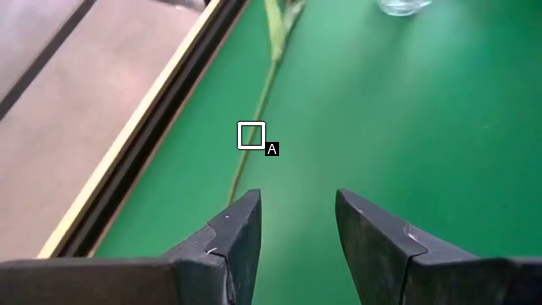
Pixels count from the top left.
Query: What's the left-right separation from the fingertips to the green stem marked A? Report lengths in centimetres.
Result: left: 3.4
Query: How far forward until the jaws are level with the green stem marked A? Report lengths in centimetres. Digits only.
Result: 18.6
